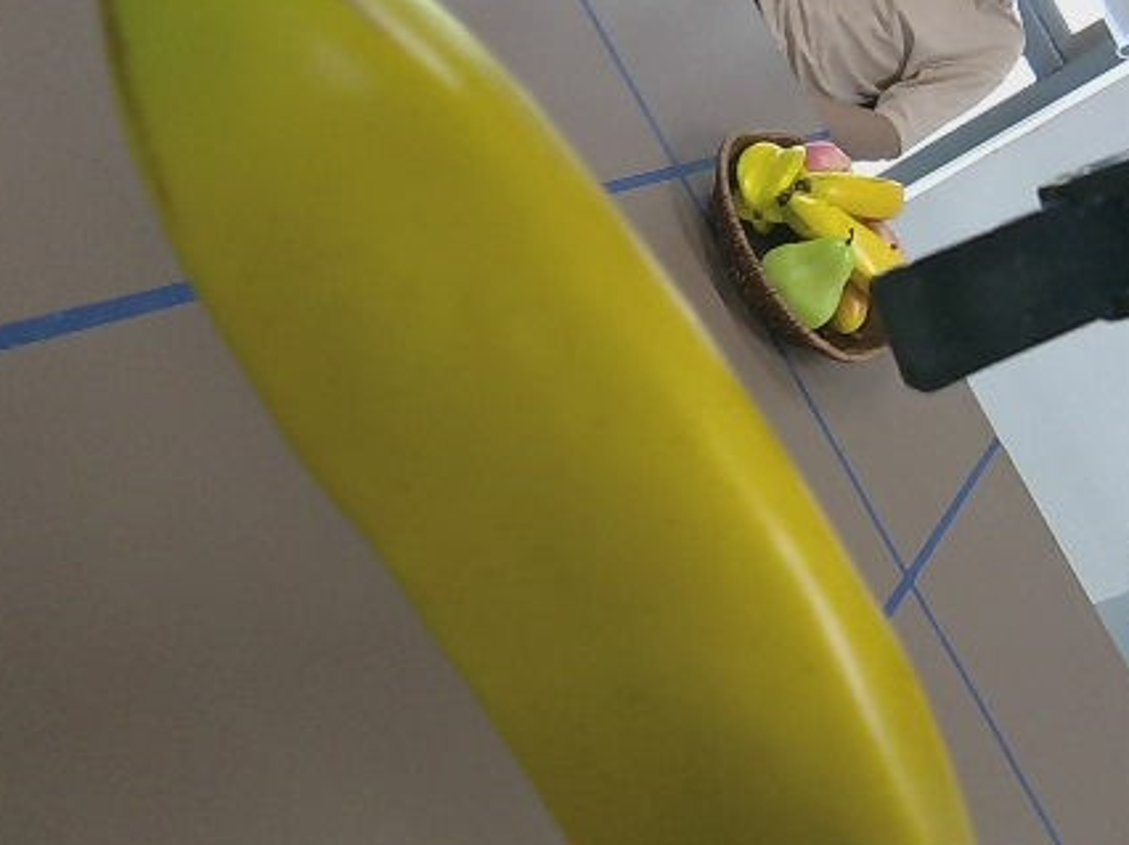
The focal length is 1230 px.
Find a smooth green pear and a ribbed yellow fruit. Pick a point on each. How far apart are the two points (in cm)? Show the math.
Smooth green pear: at (809, 274), depth ≈ 101.2 cm
Ribbed yellow fruit: at (597, 525), depth ≈ 10.6 cm
Gap in the image plane ≈ 10.5 cm
Depth gap = 101.2 − 10.6 = 90.6 cm
Straight-line distance = √(gap in the image plane² + depth gap²) = √(10.5² + 90.6²) = 91.2 cm
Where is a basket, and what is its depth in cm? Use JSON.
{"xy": [743, 247], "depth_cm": 100.8}
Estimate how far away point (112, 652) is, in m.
0.46
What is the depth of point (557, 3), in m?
1.00
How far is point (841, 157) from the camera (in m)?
1.15
